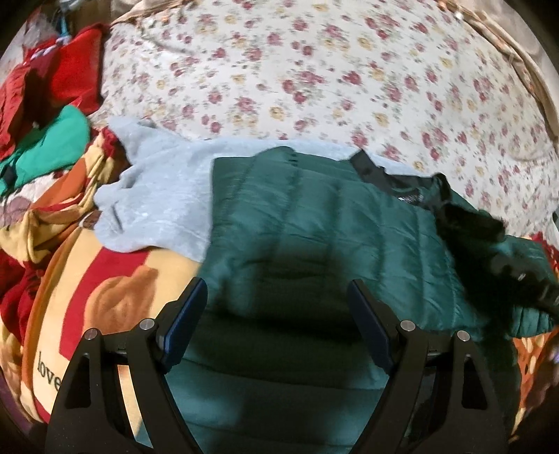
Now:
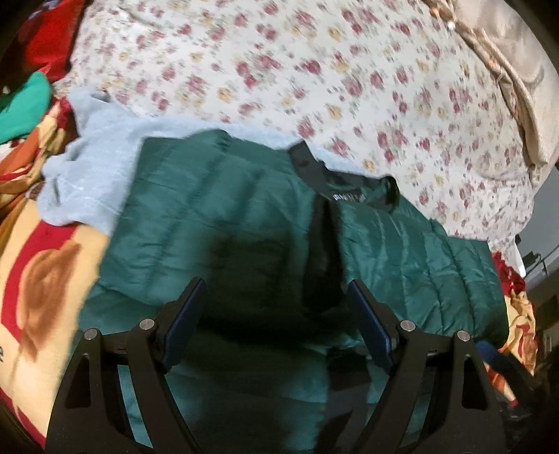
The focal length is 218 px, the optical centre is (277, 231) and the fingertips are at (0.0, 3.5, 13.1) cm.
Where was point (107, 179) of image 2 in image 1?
[177, 202]
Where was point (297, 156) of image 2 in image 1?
[359, 165]
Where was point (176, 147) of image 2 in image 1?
[253, 166]
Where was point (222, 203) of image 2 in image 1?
[315, 215]
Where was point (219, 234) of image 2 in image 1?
[316, 244]
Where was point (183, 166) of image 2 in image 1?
[267, 183]
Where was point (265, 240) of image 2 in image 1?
[360, 244]
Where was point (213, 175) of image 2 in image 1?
[297, 189]
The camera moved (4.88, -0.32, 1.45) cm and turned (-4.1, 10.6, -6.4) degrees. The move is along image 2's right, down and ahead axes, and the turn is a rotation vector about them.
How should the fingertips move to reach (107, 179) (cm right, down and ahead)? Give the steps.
Same point in image 1: (177, 202)
Lens distortion: too large to triangulate
Estimated depth: about 18.5 cm
Right of the camera: about -19.3 cm
Down from the camera: about -6.0 cm
Offset = (right, down, depth) - fingertips = (-19.3, -6.0, 18.5) - (0.0, 3.5, 13.1) = (-19.3, -9.5, 5.4) cm
Between the fingers? no
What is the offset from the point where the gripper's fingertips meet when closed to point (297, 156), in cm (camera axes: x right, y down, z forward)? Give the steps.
Same point in image 1: (359, 165)
Lens distortion: too large to triangulate
Estimated depth: about 27.2 cm
Right of the camera: about 2.6 cm
Down from the camera: about -9.8 cm
Offset = (right, down, depth) - fingertips = (2.6, -9.8, 27.2) - (0.0, 3.5, 13.1) = (2.6, -13.3, 14.1) cm
Between the fingers? no
